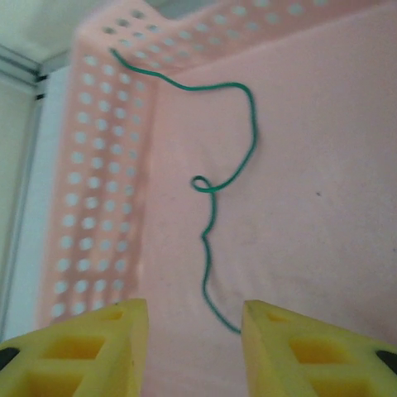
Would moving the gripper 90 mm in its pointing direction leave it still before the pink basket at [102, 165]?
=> yes
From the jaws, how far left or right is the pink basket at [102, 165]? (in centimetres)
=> 6.8 cm left
